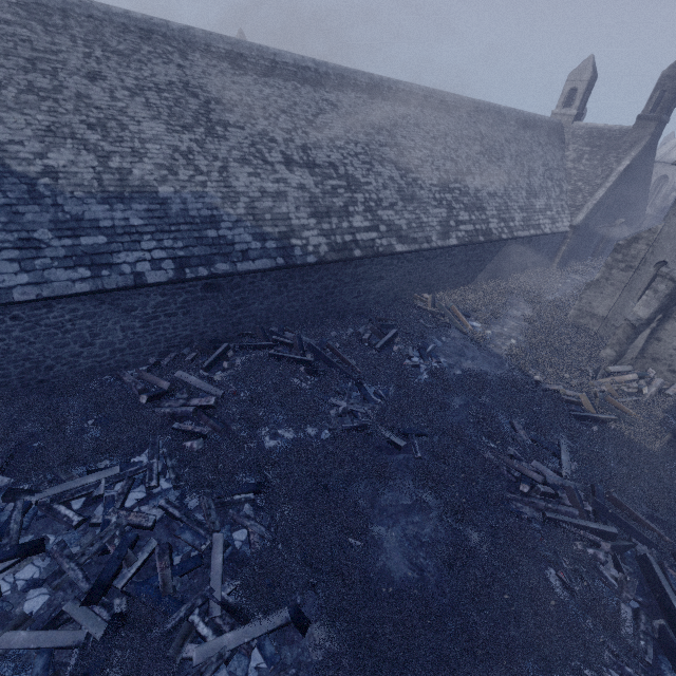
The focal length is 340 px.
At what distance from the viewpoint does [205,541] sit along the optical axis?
6344 mm

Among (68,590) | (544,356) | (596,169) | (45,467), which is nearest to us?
(68,590)

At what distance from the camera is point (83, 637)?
501 cm

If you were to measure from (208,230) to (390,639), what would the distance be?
34.1 ft

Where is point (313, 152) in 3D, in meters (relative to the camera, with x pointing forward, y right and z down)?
(13.09, -0.96, -7.18)

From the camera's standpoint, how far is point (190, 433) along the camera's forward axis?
8094 millimetres

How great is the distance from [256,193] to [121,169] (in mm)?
3760

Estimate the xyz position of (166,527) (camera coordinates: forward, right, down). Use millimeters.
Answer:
(6586, -3344, 3694)

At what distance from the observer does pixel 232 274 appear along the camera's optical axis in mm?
10156

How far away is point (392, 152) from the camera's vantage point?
1561 cm

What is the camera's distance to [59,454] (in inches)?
285

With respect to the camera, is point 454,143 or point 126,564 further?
point 454,143

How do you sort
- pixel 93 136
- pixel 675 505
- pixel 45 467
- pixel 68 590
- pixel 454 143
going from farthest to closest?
pixel 454 143 > pixel 93 136 > pixel 675 505 > pixel 45 467 > pixel 68 590

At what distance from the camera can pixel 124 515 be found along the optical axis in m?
6.50

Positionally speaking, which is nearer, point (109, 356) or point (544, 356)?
point (109, 356)

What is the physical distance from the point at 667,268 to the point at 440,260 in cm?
791

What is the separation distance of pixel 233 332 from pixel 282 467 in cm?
536

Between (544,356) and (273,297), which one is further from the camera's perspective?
(544,356)

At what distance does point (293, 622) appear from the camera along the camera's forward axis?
5465mm

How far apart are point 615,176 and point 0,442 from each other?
32343 mm

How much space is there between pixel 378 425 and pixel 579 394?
6.86m

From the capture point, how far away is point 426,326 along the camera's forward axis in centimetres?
1449

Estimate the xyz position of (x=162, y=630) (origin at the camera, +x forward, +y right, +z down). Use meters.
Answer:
(5.12, -2.66, 4.42)
